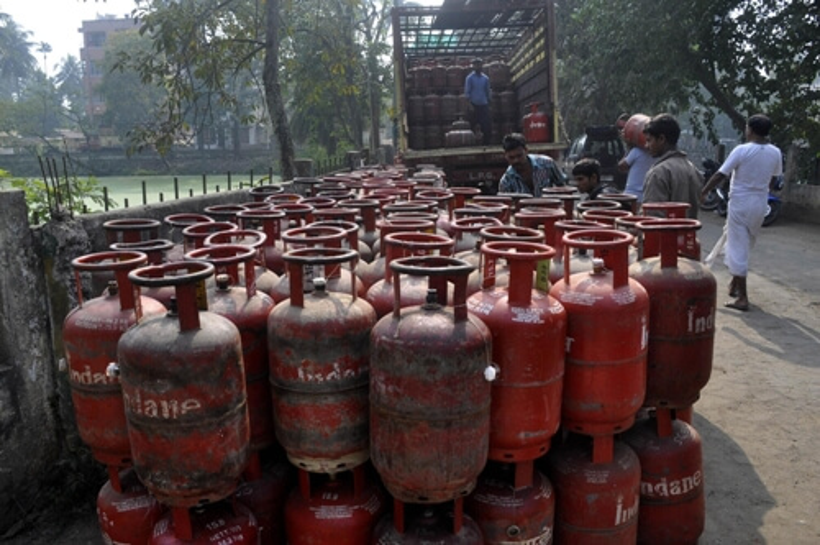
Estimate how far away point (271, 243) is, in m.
3.701
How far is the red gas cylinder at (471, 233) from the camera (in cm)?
379.1
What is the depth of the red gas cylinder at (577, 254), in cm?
332.0
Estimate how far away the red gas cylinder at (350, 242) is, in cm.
366.1
